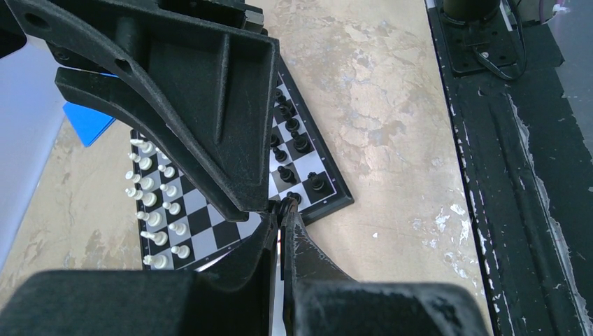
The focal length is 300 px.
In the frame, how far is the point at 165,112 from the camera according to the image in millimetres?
124

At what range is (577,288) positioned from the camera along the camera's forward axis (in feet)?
0.835

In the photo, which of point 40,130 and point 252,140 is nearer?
point 252,140

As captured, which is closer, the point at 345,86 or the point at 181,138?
the point at 181,138

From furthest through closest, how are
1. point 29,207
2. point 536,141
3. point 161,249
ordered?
1. point 29,207
2. point 161,249
3. point 536,141

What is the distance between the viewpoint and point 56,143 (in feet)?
1.919

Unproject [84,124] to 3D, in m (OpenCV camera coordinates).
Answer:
(-0.415, -0.088, 0.572)

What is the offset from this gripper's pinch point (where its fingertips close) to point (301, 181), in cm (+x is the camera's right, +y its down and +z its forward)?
(0.9, -1.2, 21.8)

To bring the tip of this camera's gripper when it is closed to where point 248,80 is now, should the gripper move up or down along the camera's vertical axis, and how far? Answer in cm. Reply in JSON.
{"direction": "up", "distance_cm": 6.8}

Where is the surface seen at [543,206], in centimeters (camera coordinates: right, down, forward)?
(23.5, 3.5, 28.8)

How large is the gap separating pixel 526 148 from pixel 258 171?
1.018ft

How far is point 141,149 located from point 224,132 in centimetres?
39.3

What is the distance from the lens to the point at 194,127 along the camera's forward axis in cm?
13.1

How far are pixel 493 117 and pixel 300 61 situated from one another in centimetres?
27.9

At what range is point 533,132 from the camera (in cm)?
31.5

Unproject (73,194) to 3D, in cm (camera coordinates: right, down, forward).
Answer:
(-39.1, 4.0, 51.1)

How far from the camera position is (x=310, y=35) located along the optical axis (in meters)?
0.486

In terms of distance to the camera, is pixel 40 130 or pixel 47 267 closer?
pixel 47 267

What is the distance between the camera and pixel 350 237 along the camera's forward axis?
0.338 meters

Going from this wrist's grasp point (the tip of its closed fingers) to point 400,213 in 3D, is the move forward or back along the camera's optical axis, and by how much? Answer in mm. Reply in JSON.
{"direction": "forward", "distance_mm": 185}

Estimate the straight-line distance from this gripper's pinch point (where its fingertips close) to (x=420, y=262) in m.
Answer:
0.216

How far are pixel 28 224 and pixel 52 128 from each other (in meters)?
0.207

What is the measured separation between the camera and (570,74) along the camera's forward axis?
327 mm

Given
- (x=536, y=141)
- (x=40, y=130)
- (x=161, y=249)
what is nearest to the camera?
(x=536, y=141)

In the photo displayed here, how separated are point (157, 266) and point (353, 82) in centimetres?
35.4

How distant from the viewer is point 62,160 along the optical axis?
557 millimetres

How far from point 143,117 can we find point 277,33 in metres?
0.416
